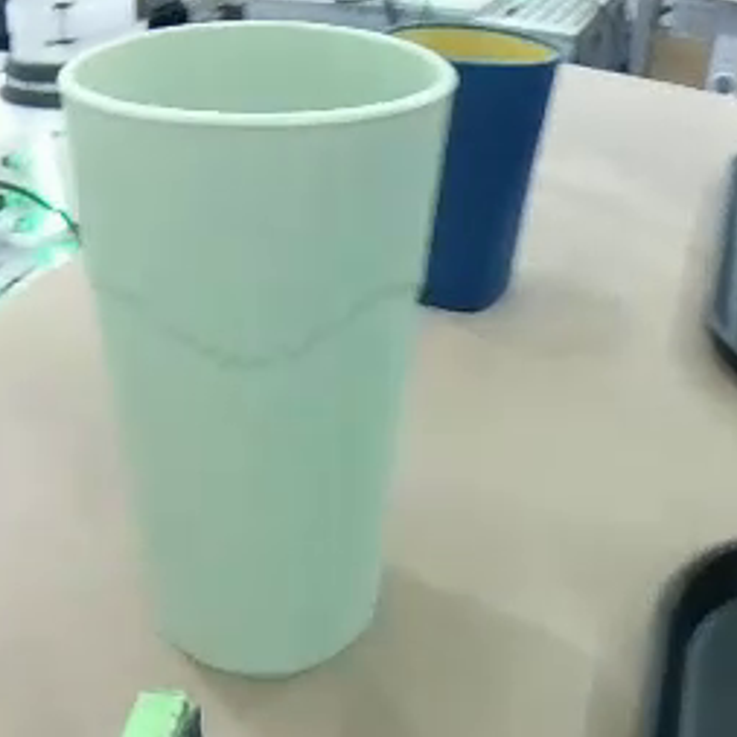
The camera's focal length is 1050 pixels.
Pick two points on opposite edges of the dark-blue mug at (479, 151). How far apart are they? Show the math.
Physical span ≈ 12.9 cm
Opposite edges: (479, 27), (479, 310)
Span in pixels = 310 - 27 = 283 px
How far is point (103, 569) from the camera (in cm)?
31.5
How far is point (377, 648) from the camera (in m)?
0.304
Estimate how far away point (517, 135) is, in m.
0.425
